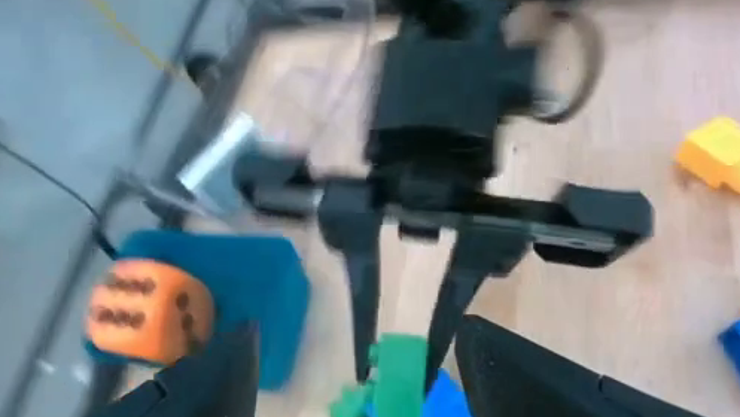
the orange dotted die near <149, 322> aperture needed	10.7 centimetres.
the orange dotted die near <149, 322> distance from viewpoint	39.1 centimetres.
